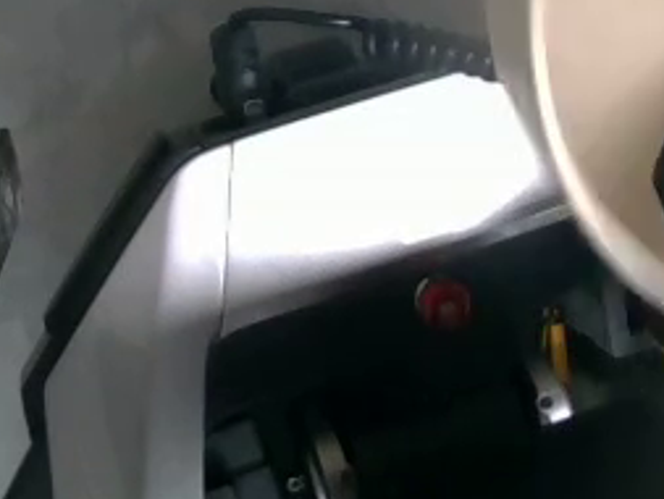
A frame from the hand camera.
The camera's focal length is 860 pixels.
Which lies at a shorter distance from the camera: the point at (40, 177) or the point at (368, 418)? point at (368, 418)
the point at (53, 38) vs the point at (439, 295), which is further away point at (53, 38)
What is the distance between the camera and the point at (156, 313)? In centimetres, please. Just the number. 42.4
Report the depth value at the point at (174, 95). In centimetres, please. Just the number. 62.2
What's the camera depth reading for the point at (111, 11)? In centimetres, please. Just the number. 58.6
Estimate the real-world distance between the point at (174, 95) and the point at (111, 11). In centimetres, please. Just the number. 7.5
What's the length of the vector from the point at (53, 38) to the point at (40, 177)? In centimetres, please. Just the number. 10.0
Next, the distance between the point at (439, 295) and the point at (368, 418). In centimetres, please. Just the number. 8.2
